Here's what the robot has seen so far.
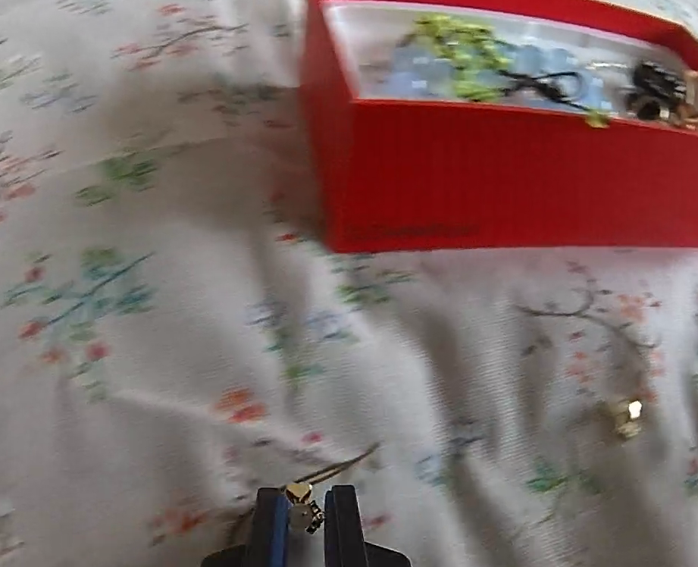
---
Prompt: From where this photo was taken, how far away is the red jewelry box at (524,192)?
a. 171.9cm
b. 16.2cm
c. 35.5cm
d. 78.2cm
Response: b. 16.2cm

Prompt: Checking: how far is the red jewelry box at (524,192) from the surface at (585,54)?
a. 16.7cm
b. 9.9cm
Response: b. 9.9cm

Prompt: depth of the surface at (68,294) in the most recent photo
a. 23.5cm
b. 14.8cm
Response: b. 14.8cm

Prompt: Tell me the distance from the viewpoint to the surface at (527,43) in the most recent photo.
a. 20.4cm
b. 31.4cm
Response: a. 20.4cm

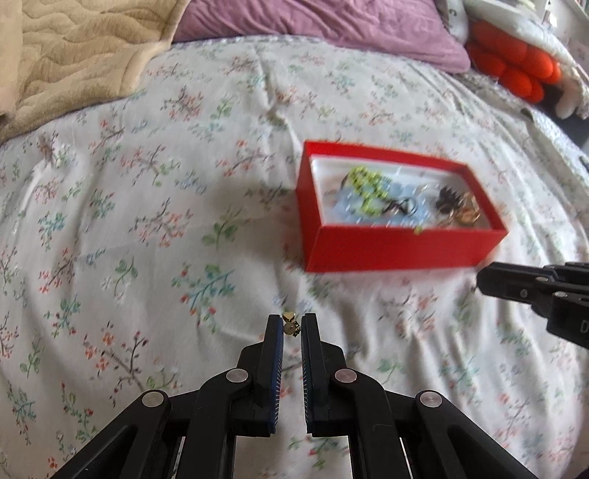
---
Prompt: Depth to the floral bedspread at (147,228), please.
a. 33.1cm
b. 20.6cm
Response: b. 20.6cm

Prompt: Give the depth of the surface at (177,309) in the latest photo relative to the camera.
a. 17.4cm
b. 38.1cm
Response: a. 17.4cm

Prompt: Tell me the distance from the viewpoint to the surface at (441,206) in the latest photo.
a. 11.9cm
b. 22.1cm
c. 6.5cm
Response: b. 22.1cm

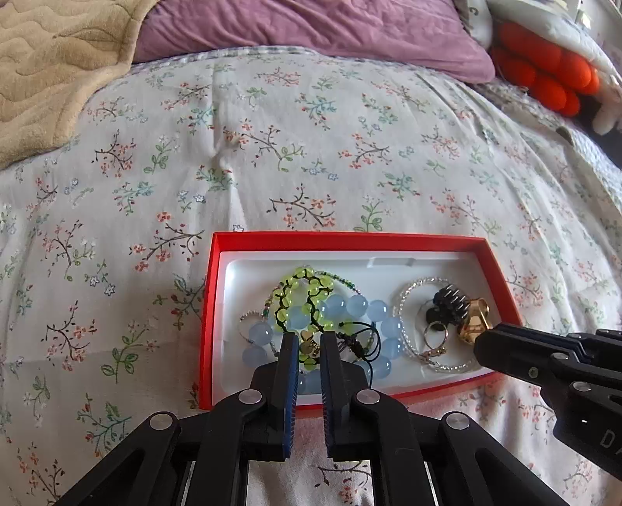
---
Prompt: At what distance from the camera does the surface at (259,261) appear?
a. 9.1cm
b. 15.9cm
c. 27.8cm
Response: b. 15.9cm

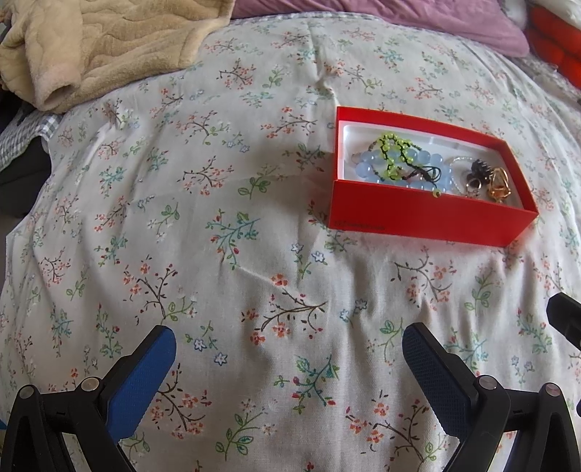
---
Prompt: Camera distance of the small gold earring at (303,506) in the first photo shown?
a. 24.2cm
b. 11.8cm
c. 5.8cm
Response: b. 11.8cm

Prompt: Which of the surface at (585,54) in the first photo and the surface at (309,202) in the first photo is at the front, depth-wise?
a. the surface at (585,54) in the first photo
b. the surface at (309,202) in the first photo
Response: b. the surface at (309,202) in the first photo

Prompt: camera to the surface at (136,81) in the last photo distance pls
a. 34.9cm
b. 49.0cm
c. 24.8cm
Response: a. 34.9cm

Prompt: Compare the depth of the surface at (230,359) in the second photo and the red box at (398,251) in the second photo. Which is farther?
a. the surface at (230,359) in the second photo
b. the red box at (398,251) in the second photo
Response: b. the red box at (398,251) in the second photo

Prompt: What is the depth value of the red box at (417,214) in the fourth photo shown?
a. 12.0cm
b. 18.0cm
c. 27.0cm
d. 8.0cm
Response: b. 18.0cm

